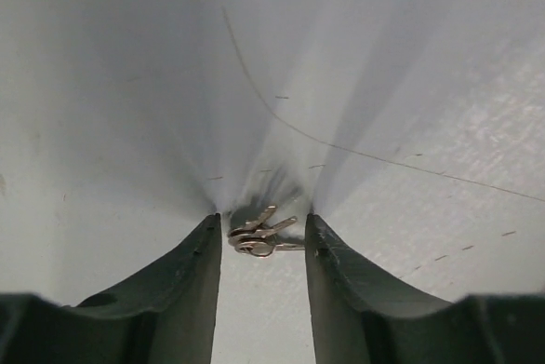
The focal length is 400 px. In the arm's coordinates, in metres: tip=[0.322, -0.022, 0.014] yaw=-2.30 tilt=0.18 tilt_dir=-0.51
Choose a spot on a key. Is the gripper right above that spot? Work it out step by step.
Key: at (264, 234)
Where the gripper would land: (263, 220)
Gap right in the image ≈ 0.000 m
Gap up in the image ≈ -0.008 m
Image right, in the arm's axes = (cos(yaw), sin(yaw)) = (cos(-2.30), sin(-2.30)) = (-0.666, -0.746)
Image up, in the arm's axes = (-sin(yaw), cos(yaw)) = (0.746, -0.666)
Move = gap right × image right + gap up × image up = 0.000 × (-0.666, -0.746) + (-0.008) × (0.746, -0.666) = (-0.006, 0.005) m
Target = tip + move = (0.322, -0.022) + (-0.006, 0.005) = (0.316, -0.017) m
Distance to move = √((-0.006)² + 0.005²) = 0.008 m
Lined up (within 0.02 m)? 0.008 < 0.02, so yes
